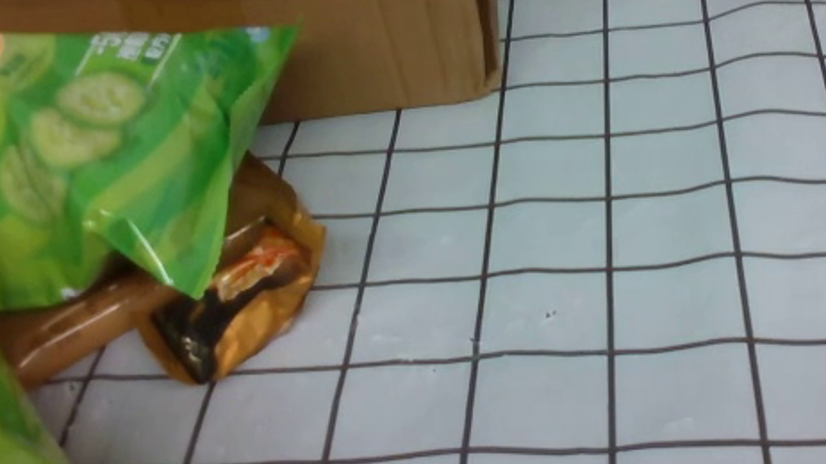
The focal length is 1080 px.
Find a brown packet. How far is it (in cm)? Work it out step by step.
Pixel: (257, 291)
Edge pixels: (179, 378), (297, 198)
Size in pixels = sqrt((297 - 179)^2 + (378 - 198)^2) = 215 px
Physical size ≈ 8.2 cm
Distance = focal length * physical size / size in pixels = 1080 * 8.2 / 215 = 41.2 cm
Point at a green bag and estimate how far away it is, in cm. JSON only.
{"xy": [107, 140], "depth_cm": 36.2}
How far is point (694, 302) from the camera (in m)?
0.393
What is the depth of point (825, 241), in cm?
40.8
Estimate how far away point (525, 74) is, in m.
0.512
